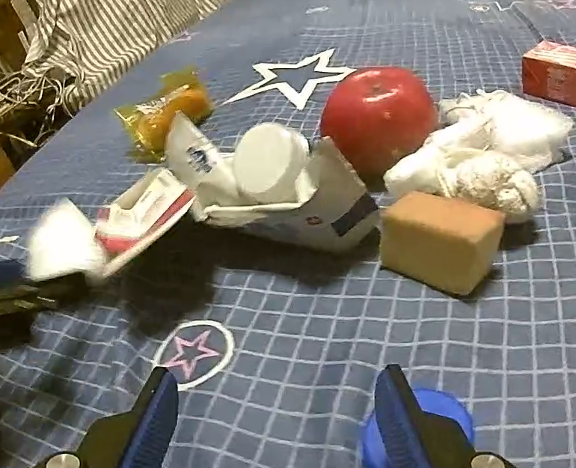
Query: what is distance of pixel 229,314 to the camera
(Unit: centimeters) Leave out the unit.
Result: 22.6
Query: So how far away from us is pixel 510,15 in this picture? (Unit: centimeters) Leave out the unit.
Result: 49.8
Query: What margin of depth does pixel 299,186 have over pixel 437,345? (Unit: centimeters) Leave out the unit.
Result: 3.1
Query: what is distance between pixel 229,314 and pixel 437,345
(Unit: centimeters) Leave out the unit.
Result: 10.2
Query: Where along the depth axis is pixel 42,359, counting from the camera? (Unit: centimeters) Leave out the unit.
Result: 23.5
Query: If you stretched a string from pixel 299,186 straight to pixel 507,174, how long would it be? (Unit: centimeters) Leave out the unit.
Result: 10.3
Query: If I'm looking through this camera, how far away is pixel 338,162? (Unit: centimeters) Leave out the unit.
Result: 21.0
